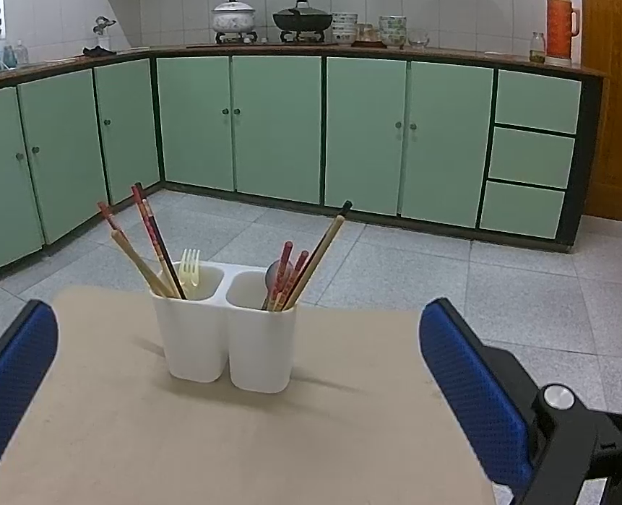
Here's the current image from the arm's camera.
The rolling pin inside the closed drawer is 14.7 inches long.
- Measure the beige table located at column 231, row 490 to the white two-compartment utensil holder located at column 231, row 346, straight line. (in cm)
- 15.5 centimetres
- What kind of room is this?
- a kitchen
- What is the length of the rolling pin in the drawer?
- 14.7 inches
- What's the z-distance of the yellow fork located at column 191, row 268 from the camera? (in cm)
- 48.1 centimetres
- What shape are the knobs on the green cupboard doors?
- round
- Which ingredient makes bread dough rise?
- yeast
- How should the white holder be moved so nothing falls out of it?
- keep it upright
